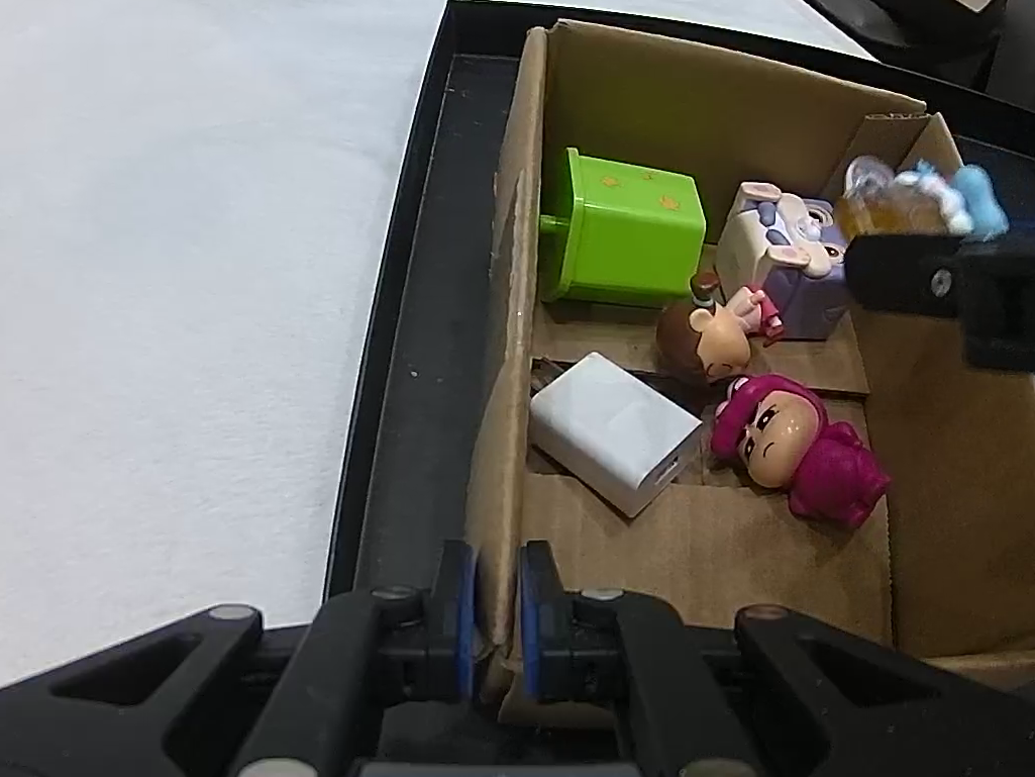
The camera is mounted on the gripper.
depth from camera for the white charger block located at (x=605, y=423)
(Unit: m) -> Depth: 0.224 m.
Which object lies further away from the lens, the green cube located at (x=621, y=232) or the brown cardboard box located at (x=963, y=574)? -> That's the green cube.
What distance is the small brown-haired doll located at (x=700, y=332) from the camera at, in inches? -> The camera is 9.2 in from the small brown-haired doll located at (x=700, y=332).
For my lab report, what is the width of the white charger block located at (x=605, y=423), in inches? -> roughly 1.9 in
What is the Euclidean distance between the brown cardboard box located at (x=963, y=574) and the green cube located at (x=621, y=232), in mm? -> Around 150 mm.
